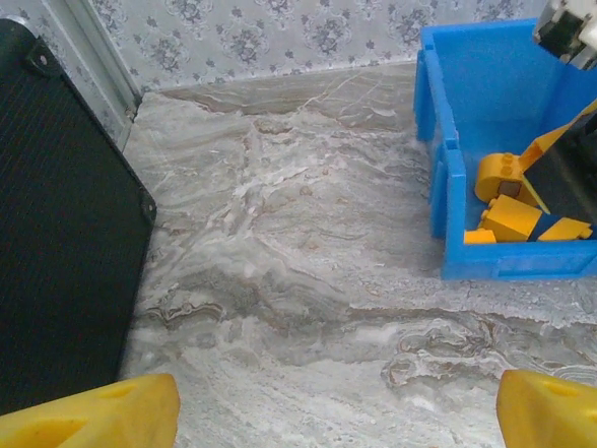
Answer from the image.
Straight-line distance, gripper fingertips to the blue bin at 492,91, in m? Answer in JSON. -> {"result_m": 0.429}
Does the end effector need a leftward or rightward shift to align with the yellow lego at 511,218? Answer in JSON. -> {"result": "right"}
